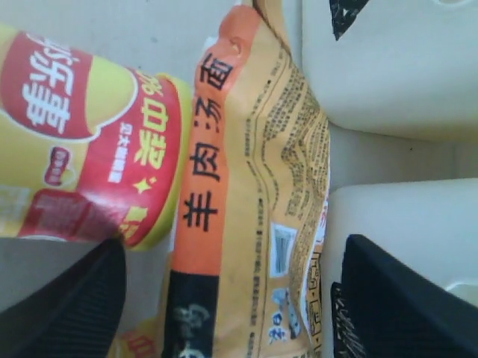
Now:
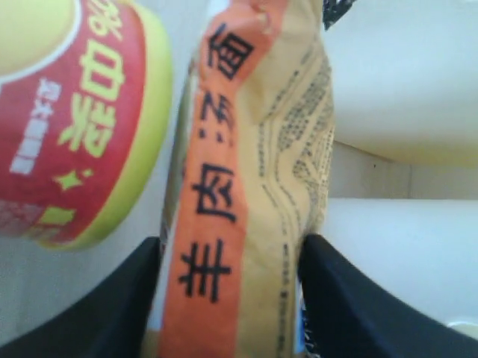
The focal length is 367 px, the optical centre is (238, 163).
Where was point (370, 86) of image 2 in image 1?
[375, 82]
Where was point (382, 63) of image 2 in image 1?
[382, 62]
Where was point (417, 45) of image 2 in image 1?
[407, 43]
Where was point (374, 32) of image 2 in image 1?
[371, 36]
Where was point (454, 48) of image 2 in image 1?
[437, 44]
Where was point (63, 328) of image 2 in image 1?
on the gripper
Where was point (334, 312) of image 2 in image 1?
on the gripper
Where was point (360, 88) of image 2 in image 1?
[367, 84]
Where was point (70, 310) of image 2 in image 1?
on the gripper
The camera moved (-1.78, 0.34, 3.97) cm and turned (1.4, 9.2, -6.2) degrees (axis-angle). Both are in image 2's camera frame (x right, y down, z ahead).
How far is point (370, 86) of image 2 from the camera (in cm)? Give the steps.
Same point in image 1: (375, 82)
Lens distortion: small
With the camera's turn undone = (375, 82) rotated by (-1.4, -9.2, 6.2) degrees = (318, 106)
Disparity in x = 318 - 370 = -52 px
Pixels from centre = 318 - 238 = 80 px
Depth = (focal length × move right - pixels from centre × move ahead) / disparity = (367 × (-1.78) - 80 × 3.97) / (-52) = (-653.26 - 317.6) / (-52) = -970.86 / (-52) = 18.7 cm
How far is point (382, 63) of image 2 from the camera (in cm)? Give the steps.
Same point in image 1: (382, 62)
Lens distortion: small
With the camera's turn undone = (382, 62) rotated by (-1.4, -9.2, 6.2) degrees = (326, 88)
Disparity in x = 326 - 382 = -56 px
Pixels from centre = 326 - 238 = 88 px
Depth = (focal length × move right - pixels from centre × move ahead) / disparity = (367 × (-1.78) - 88 × 3.97) / (-56) = (-653.26 - 349.36) / (-56) = -1002.62 / (-56) = 17.9 cm
